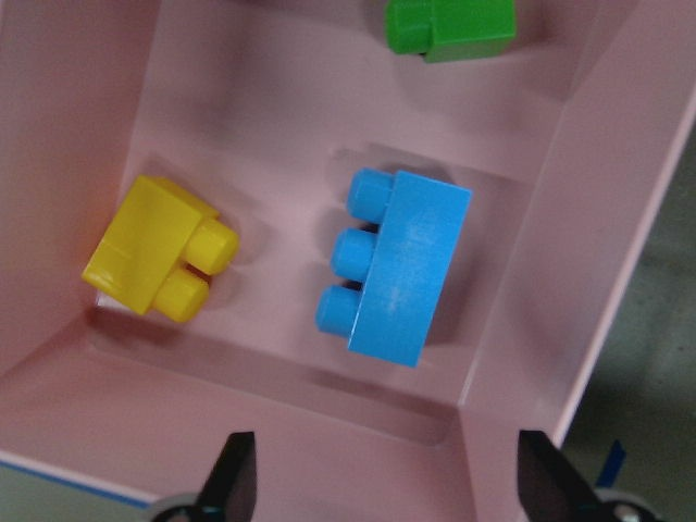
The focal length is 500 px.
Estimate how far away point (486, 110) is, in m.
0.271
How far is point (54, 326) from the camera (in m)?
0.256
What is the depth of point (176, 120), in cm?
27.6
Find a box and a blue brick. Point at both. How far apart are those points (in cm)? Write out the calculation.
Box: pixel (257, 103), depth: about 27.3 cm
Blue brick: pixel (399, 263), depth: about 25.2 cm
Gap in the image plane: about 11.5 cm
Depth gap = 27.3 - 25.2 = 2.1 cm
Distance = sqrt(gap in the image plane^2 + depth gap^2) = sqrt(11.5^2 + 2.1^2) = 11.7 cm
